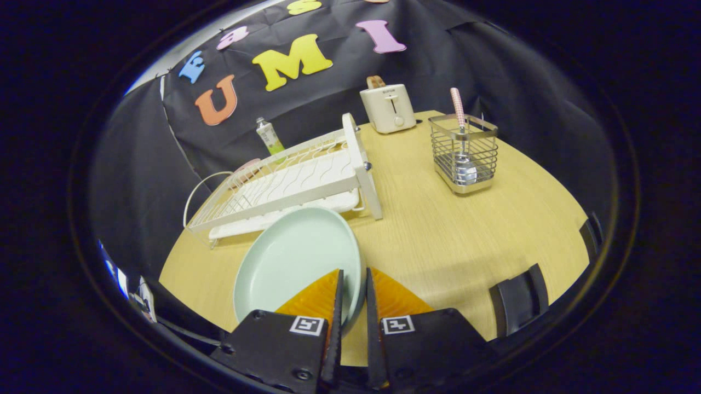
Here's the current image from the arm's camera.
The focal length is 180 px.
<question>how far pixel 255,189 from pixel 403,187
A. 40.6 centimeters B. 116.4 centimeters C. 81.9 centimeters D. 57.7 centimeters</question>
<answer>A. 40.6 centimeters</answer>
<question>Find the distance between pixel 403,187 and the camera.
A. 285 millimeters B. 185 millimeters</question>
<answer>A. 285 millimeters</answer>
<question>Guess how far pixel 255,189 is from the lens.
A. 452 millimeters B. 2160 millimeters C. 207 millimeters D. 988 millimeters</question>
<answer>A. 452 millimeters</answer>
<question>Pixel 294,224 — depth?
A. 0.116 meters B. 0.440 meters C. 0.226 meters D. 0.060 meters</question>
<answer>C. 0.226 meters</answer>
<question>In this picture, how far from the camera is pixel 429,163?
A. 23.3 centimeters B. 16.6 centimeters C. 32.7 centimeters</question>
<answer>C. 32.7 centimeters</answer>
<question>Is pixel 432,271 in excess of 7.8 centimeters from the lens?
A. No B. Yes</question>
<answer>B. Yes</answer>
